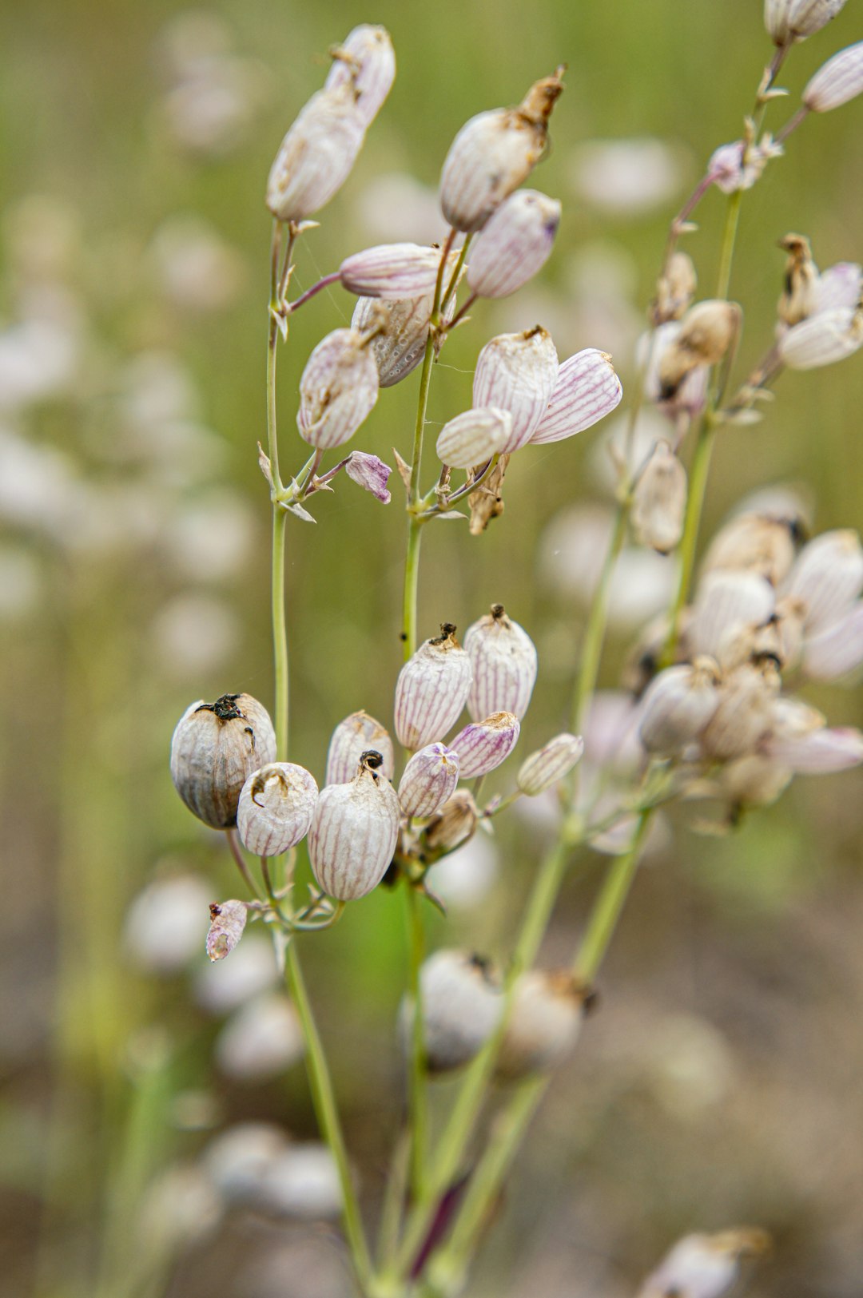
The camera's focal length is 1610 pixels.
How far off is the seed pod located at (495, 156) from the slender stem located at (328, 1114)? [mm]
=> 114
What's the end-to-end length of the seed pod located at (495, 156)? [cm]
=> 1.8
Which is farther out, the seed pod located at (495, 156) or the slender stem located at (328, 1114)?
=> slender stem
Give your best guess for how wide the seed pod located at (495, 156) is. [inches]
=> 0.3
